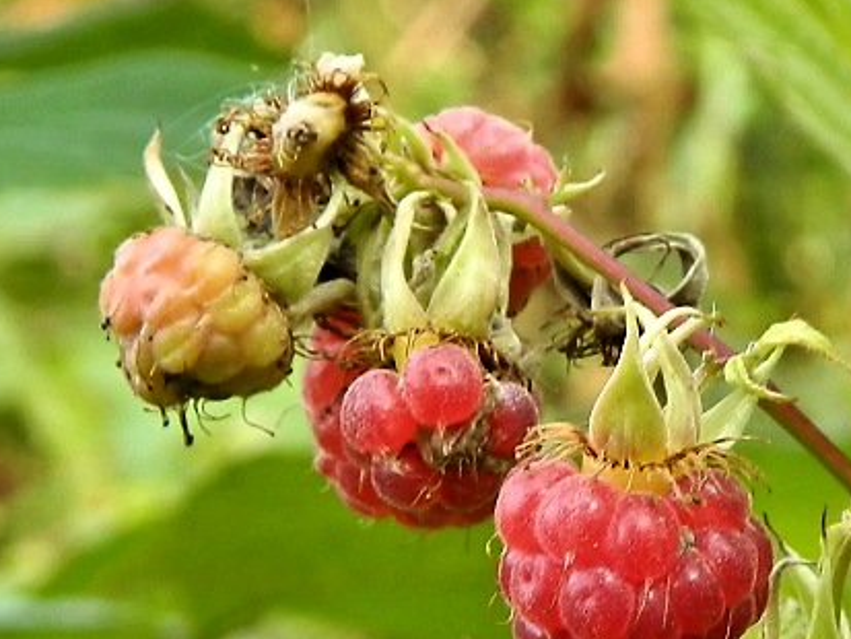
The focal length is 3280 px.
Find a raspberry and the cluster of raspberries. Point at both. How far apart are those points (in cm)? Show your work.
Raspberry: at (629, 572), depth ≈ 18.8 cm
Cluster of raspberries: at (588, 503), depth ≈ 19.0 cm
Difference across the image ≈ 0.5 cm
Depth difference = 19.0 − 18.8 = 0.2 cm
Straight-line distance = √(difference across the image² + depth difference²) = √(0.5² + 0.2²) = 0.5 cm
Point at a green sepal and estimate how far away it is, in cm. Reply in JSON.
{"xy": [823, 625], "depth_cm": 20.2}
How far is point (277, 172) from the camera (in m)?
0.194
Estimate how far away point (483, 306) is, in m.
0.193
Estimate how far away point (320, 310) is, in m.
0.198
